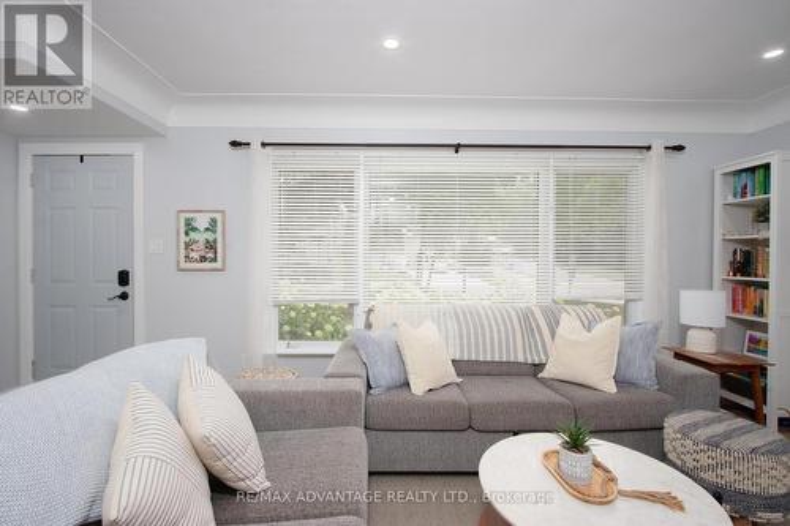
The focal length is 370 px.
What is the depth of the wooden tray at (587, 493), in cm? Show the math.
Edges: (543, 465), (617, 483)
True span ≈ 27.7 cm
Span in the image = √((617 - 543)² + (483 - 465)²) = 76 px
Depth = focal length · true span / span in the image = 370 · 27.7 / 76 = 134.9 cm
